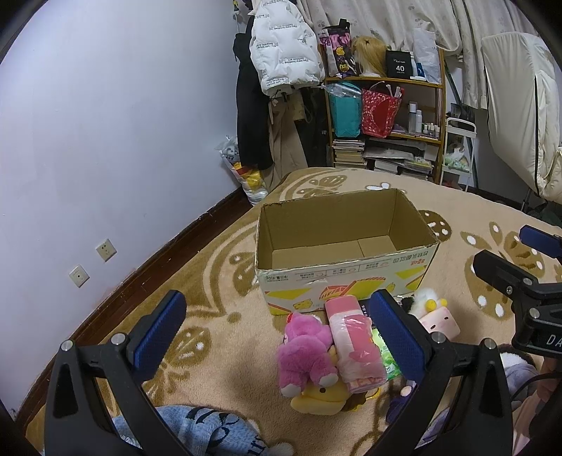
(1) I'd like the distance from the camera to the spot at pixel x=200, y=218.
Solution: roughly 1264 millimeters
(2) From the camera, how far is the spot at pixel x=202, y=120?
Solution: roughly 1078 millimeters
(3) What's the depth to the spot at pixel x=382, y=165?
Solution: roughly 1138 millimeters
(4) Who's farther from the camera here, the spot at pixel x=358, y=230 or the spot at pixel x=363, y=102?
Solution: the spot at pixel x=363, y=102
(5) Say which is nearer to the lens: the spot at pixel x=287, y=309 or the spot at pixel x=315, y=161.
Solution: the spot at pixel x=287, y=309
